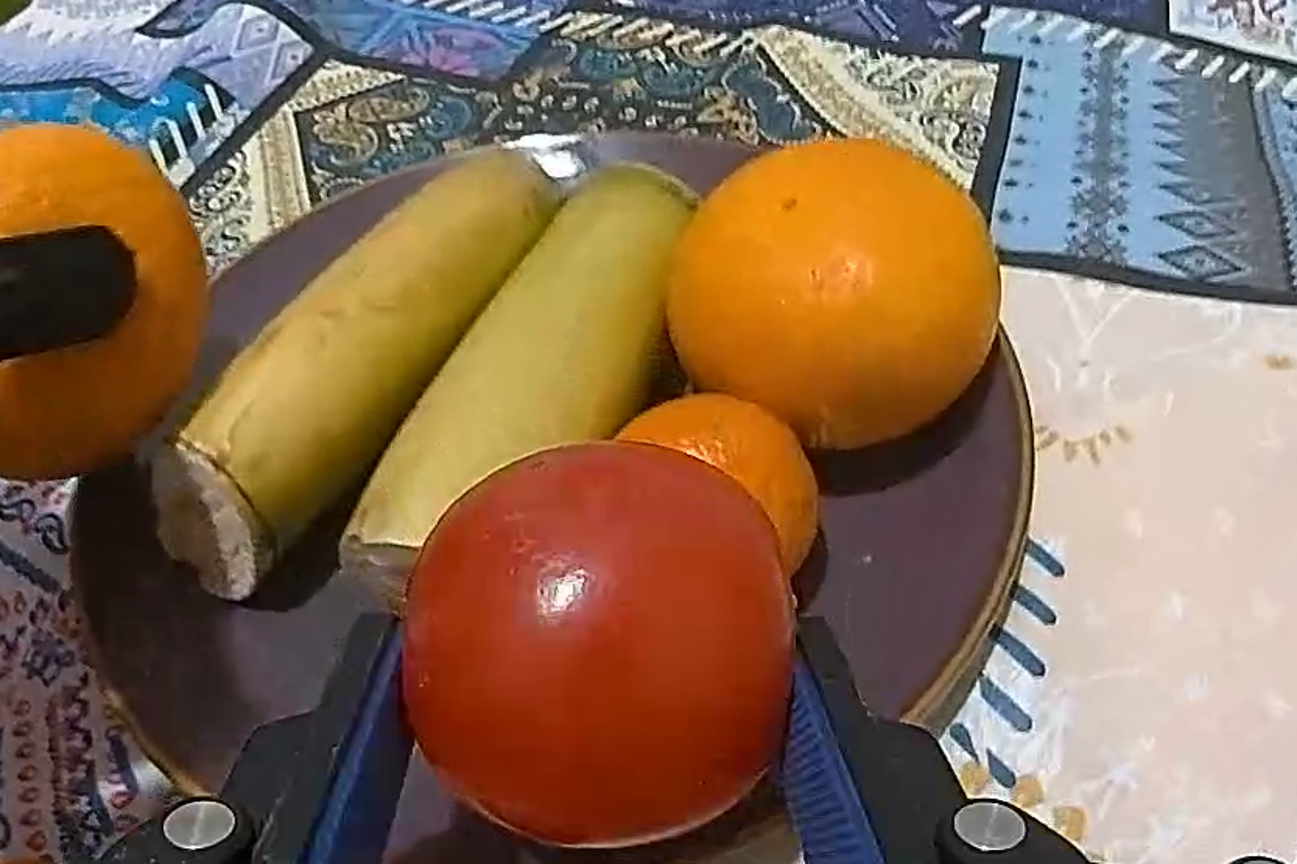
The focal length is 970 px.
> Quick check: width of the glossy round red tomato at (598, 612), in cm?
That'd be about 4.2 cm.
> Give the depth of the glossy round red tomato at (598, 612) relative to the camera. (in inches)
I'd estimate 3.7 in.
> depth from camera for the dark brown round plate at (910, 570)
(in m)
0.157 m or so.
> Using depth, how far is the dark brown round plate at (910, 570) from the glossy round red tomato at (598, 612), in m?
roughly 0.084 m
